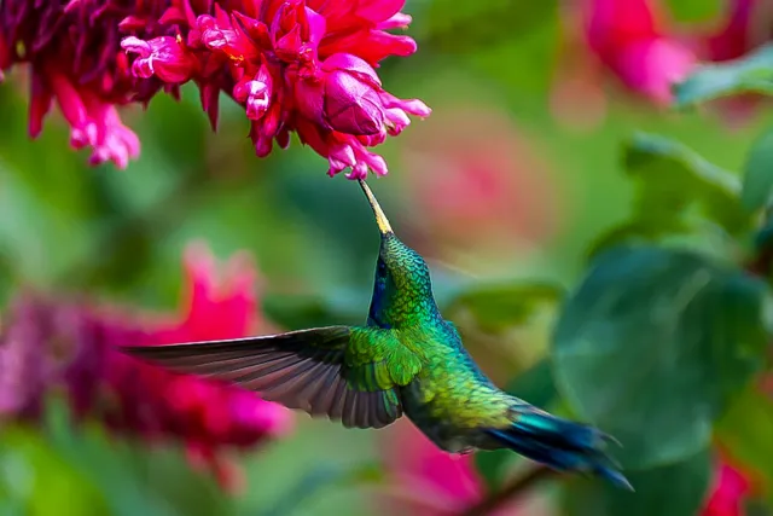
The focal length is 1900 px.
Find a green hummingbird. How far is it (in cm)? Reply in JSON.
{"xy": [395, 372], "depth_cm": 48.8}
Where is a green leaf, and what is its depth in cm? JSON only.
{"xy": [658, 348], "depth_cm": 57.9}
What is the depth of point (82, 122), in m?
0.472
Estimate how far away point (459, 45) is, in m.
0.759
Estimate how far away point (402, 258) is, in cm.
47.2
